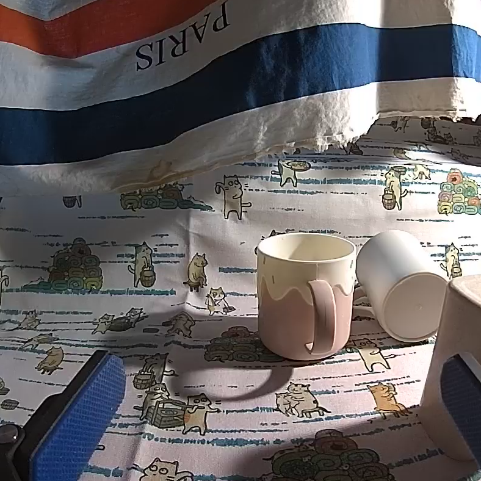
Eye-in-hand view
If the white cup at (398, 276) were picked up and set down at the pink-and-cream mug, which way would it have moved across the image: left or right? Left.
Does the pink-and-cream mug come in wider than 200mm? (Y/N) N.
